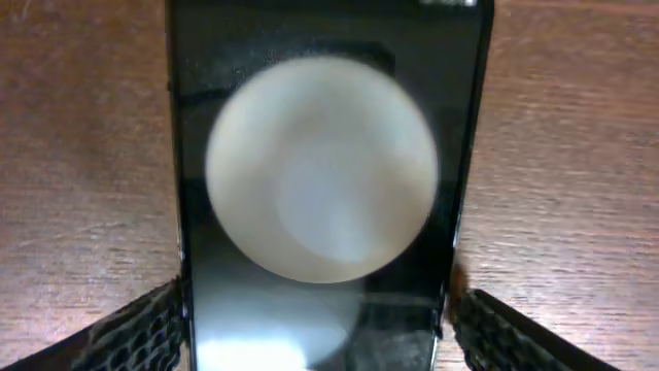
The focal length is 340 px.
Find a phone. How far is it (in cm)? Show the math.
Position in the image: (271, 323)
Edges: (177, 185), (464, 185)
Apparent size = 464 - 177 = 287 px
Actual size: about 7.7 cm
Distance = focal length * actual size / apparent size = 340 * 7.7 / 287 = 9.1 cm
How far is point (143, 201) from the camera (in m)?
0.09
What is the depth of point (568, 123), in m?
0.09
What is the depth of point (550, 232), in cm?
9.4
